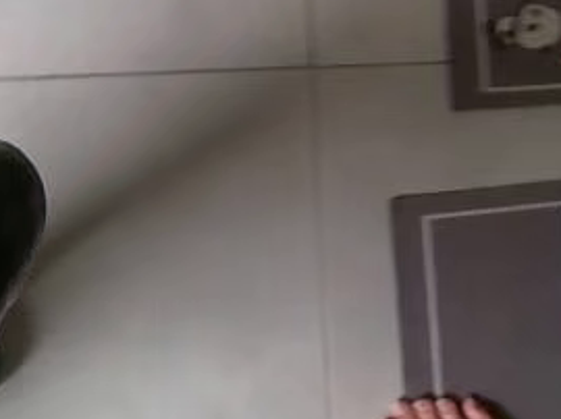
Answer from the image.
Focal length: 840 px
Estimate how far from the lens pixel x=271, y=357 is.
Roughly 661 mm
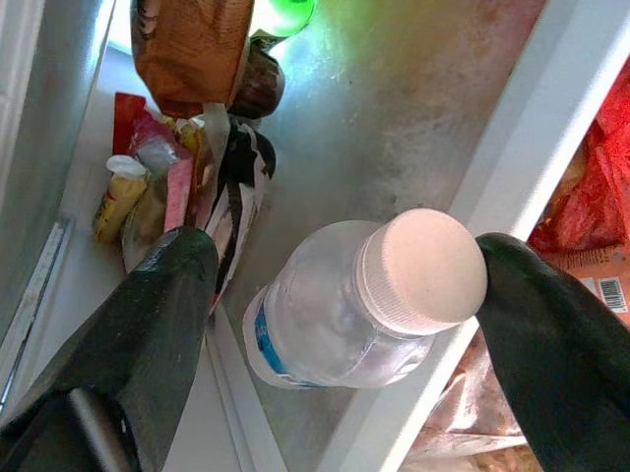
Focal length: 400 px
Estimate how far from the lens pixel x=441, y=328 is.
Roughly 92 mm
